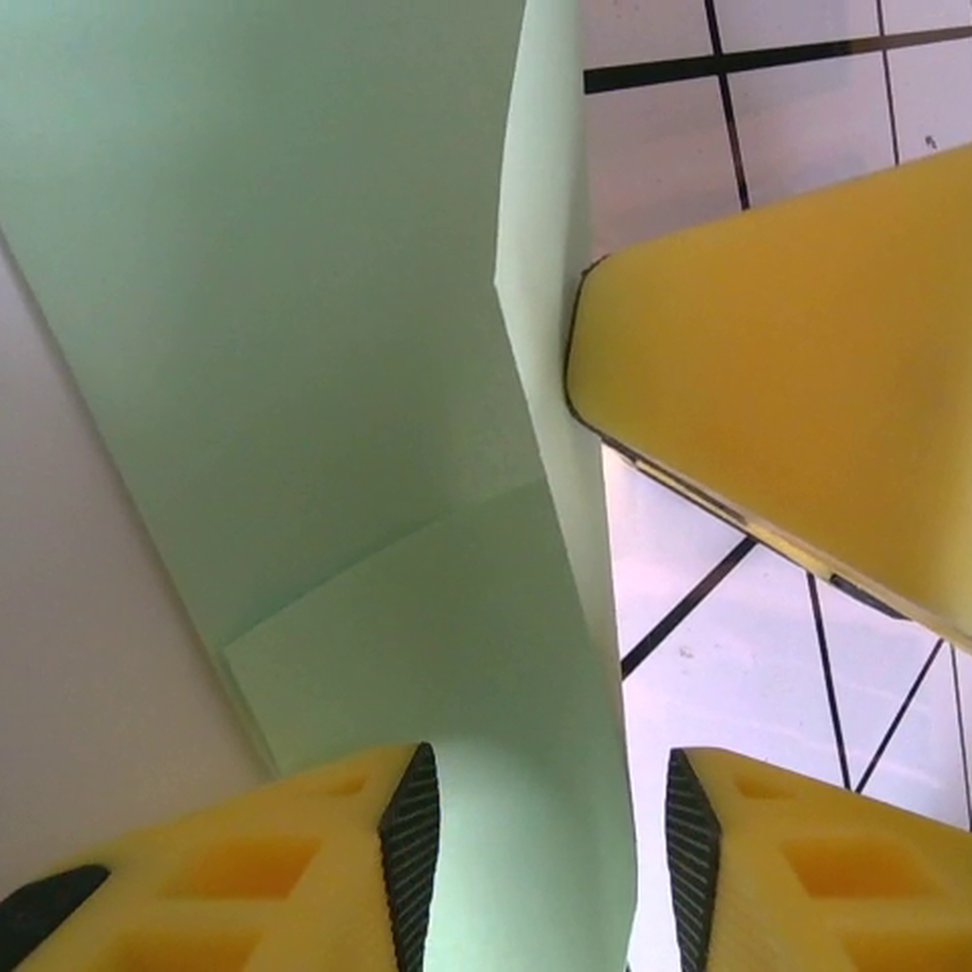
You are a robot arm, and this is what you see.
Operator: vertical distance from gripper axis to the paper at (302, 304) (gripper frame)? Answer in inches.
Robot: 1.9 inches up
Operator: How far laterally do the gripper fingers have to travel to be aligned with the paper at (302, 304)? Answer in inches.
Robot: 1.2 inches left
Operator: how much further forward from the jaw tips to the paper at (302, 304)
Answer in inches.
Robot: 1.1 inches
